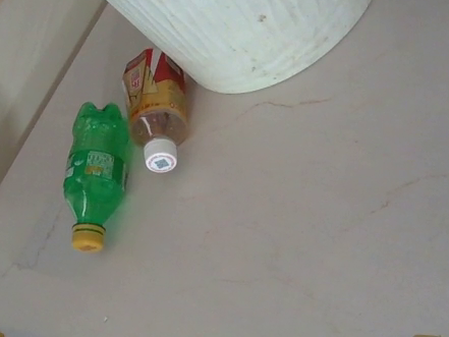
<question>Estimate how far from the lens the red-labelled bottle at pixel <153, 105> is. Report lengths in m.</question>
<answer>0.374m.</answer>
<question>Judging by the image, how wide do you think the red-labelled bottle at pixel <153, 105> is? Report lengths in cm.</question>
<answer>It measures about 6.0cm.</answer>
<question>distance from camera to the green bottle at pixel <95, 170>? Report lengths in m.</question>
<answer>I'd estimate 0.394m.</answer>
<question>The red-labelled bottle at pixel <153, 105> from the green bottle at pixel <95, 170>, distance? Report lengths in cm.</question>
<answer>Just about 8.6cm.</answer>
